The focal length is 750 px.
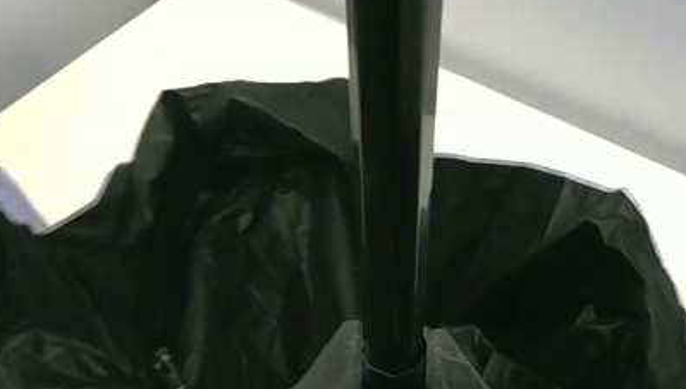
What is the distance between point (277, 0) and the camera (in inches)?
26.17

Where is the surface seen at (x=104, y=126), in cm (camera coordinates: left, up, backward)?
(18.1, 5.1, -59.2)

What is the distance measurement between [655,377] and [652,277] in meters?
0.038

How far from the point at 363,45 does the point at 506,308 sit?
0.251 meters

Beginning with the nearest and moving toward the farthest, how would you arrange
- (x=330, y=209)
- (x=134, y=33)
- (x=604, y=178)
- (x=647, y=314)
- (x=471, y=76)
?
(x=647, y=314) → (x=330, y=209) → (x=604, y=178) → (x=471, y=76) → (x=134, y=33)

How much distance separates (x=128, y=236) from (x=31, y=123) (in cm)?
31.9

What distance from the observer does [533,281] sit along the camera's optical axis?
0.300 m

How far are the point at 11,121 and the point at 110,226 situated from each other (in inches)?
13.01

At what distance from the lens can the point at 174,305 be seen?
0.354 meters

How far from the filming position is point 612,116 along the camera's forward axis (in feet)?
1.634

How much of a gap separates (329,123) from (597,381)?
0.542 feet

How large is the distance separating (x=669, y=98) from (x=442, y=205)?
0.224 m

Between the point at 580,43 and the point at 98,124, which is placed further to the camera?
the point at 98,124

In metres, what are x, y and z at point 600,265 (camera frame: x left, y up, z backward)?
(-0.103, -0.028, -0.288)

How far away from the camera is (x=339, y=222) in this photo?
34.1 centimetres

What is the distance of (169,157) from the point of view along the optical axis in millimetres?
355

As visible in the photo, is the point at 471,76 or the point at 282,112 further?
the point at 471,76

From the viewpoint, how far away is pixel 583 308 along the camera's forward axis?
30.0cm

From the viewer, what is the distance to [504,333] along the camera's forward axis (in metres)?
0.307

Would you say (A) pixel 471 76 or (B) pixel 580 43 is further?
(A) pixel 471 76

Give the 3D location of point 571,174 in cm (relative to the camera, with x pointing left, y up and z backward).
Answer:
(-15.0, 1.3, -48.2)

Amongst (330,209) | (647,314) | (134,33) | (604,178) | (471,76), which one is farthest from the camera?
(134,33)

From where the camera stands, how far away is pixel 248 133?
1.202ft
